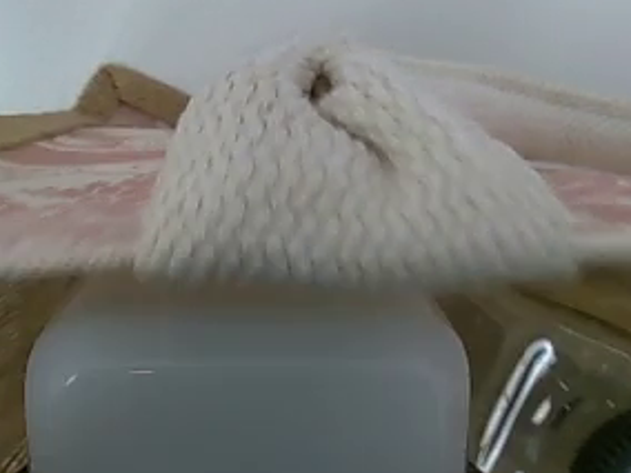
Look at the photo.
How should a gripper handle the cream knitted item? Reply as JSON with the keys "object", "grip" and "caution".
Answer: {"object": "cream knitted item", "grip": "pinch a fold of the fabric gently", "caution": "avoid snagging or stretching the knit"}
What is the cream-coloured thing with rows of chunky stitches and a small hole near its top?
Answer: It is a piece of knitted fabric.
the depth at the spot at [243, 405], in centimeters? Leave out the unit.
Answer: 8.5
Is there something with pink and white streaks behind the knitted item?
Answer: Yes, a pink and white streaked surface shows on both sides behind it.
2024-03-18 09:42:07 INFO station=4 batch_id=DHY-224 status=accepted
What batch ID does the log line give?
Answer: DHY-224
